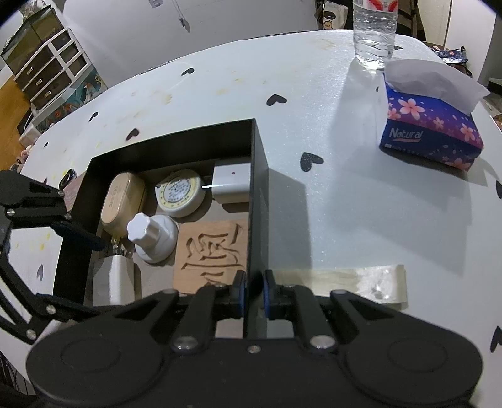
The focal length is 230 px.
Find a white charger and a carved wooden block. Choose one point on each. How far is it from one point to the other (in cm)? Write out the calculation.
White charger: at (232, 183), depth ≈ 20.7 cm
Carved wooden block: at (210, 251), depth ≈ 19.4 cm
Difference across the image ≈ 6.1 cm
Depth difference = 20.7 - 19.4 = 1.3 cm
Total distance = sqrt(difference across the image^2 + depth difference^2) = sqrt(6.1^2 + 1.3^2) = 6.2 cm
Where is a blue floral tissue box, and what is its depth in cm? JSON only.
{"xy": [431, 131], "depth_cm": 16.7}
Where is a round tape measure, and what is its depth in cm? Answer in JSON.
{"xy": [180, 196], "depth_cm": 22.6}
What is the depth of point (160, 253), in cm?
21.3
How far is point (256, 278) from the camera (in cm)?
13.4
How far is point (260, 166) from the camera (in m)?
0.179
